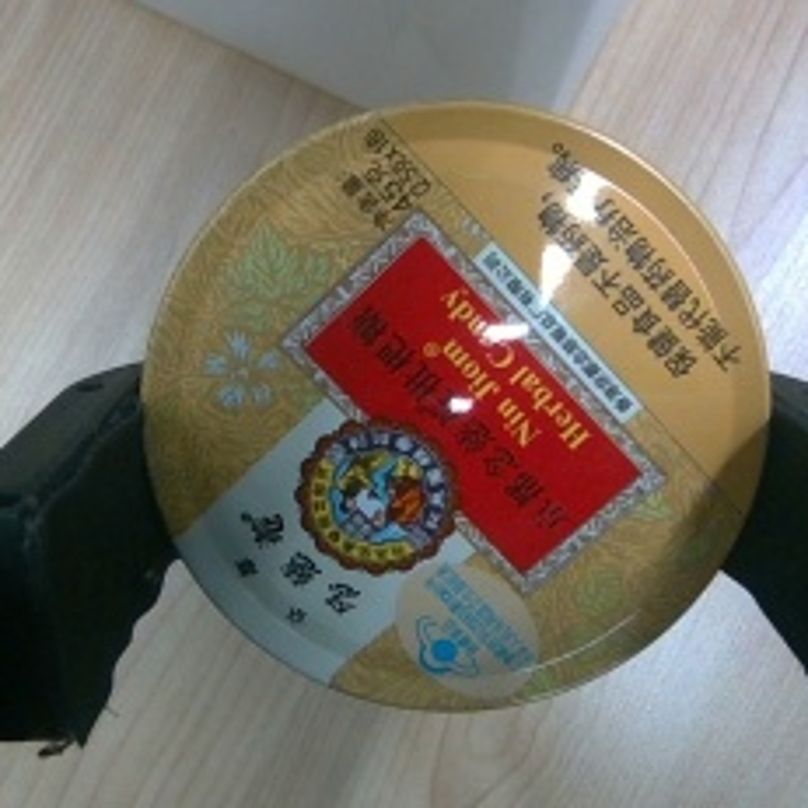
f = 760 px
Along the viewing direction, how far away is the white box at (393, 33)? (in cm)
About 14.5 cm.
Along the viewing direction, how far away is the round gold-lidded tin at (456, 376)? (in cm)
About 8.0 cm.
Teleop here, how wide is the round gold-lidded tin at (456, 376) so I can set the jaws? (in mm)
About 69 mm.
